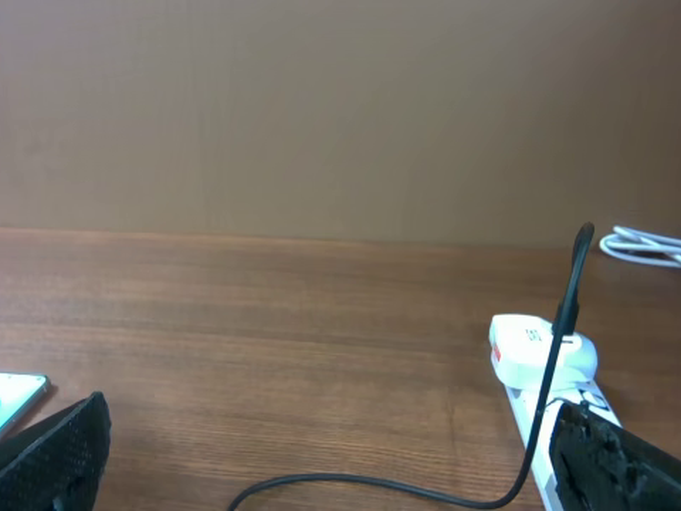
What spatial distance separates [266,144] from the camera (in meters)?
0.59

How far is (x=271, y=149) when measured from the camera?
1.938ft

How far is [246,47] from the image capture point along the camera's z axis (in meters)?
0.54

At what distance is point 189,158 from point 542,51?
0.45m

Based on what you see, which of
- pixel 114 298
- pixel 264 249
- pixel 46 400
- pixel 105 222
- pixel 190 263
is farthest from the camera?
pixel 105 222

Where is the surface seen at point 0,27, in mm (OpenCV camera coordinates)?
(-413, -277, 545)

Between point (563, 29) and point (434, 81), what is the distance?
14.8 centimetres

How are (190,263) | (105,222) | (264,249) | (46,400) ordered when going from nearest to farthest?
(46,400) < (190,263) < (264,249) < (105,222)

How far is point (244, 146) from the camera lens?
23.27 inches

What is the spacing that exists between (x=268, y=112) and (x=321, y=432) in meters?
0.40

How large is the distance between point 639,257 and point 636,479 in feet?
2.02

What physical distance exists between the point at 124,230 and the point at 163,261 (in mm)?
132

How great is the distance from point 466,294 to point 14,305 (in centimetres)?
48.2

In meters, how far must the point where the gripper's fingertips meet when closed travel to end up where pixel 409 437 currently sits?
0.26

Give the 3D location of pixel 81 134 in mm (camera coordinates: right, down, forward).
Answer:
(-342, -160, 597)

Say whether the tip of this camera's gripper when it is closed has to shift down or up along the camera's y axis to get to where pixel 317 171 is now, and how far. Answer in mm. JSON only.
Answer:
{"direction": "up", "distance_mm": 144}

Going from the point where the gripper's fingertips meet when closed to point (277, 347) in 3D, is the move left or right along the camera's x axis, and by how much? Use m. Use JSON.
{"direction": "left", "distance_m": 0.056}

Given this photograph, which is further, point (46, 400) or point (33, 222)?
point (33, 222)

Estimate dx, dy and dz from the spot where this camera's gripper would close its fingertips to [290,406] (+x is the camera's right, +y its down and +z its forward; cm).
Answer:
(-3.7, 8.1, 25.8)

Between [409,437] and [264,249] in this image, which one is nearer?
[409,437]

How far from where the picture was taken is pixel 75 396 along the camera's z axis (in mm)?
356

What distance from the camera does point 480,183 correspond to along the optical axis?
59.4cm

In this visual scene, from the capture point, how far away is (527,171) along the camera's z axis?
1.913 ft

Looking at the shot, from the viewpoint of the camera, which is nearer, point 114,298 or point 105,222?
point 114,298

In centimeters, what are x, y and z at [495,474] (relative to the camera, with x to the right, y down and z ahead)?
(10.1, 14.3, 30.1)

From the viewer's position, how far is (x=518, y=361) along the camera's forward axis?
1.089 feet

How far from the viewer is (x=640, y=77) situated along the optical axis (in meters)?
0.53
